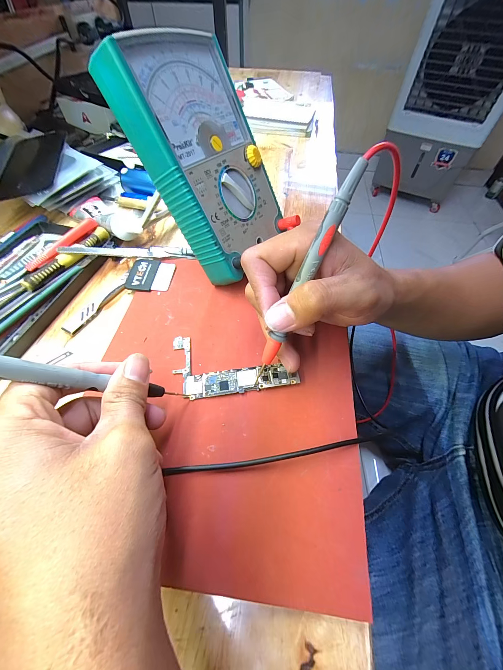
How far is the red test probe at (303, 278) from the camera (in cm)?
16.7
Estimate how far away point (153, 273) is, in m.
0.255
